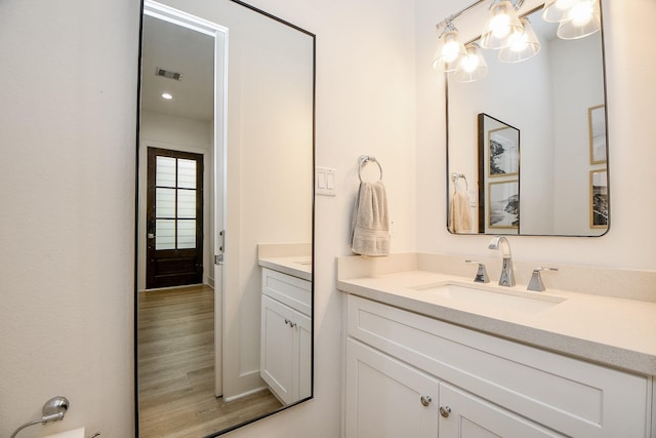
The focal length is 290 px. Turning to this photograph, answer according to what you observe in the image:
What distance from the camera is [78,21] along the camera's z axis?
809mm

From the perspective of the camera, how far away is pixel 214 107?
3.40ft

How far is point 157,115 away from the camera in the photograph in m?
0.92

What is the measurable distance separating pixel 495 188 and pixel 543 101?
15.5 inches

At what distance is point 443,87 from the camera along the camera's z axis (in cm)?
154

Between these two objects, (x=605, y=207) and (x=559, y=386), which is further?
(x=605, y=207)

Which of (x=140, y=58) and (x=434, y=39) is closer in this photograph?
(x=140, y=58)

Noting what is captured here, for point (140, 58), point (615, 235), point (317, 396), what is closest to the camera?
point (140, 58)

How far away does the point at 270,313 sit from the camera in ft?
3.84

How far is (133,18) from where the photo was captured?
2.89ft

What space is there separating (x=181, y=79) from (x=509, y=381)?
4.40 feet

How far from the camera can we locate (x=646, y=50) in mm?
982

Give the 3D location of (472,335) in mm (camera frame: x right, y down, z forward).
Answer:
(424, 344, 855)

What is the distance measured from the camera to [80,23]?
81 cm

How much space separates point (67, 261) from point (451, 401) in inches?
46.3

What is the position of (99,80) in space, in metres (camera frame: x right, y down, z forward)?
(-0.66, -0.40, 0.84)

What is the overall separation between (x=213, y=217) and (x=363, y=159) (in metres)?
0.75

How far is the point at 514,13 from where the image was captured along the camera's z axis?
1168 millimetres

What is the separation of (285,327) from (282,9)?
132 centimetres

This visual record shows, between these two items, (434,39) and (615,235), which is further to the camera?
(434,39)

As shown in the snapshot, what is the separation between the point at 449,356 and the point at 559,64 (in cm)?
122

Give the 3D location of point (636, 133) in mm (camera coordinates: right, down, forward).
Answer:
(1054, -291, 995)

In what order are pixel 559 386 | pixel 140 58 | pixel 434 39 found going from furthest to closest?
pixel 434 39 > pixel 140 58 > pixel 559 386
